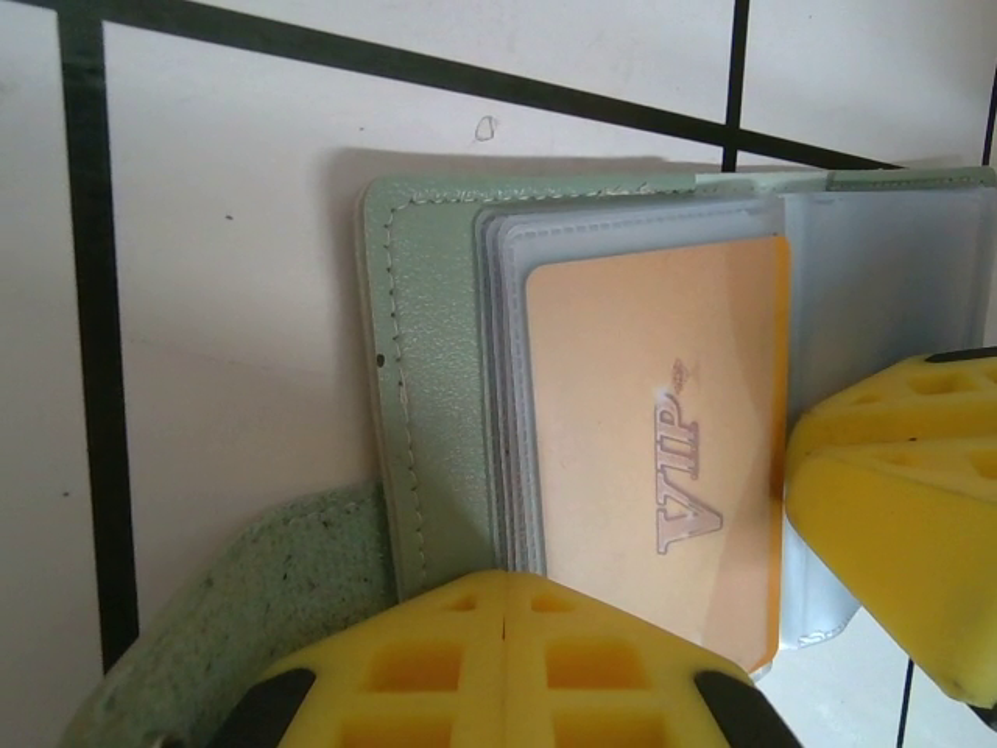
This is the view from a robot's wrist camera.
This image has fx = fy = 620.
0.04 metres forward along the gripper axis — would that still leave it short of the pale tan credit card? No
Does the robot need to move its hand up or down, as its camera sees things, to point at the pale tan credit card? Up
